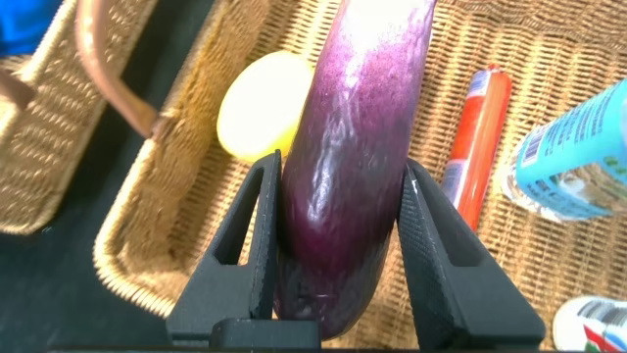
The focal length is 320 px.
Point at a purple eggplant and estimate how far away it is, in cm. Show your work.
Location: (358, 147)
Endpoints: (290, 152), (403, 174)
Apparent span = √((403 - 290)² + (174 - 152)²) = 115 px
Physical span ≈ 3.8 cm
Depth = focal length × physical span / apparent span = 320 × 3.8 / 115 = 10.6 cm
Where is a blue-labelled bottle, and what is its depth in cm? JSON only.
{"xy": [579, 147], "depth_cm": 15.9}
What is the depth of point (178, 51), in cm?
28.0
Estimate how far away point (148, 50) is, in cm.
28.1
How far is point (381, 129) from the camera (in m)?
0.099
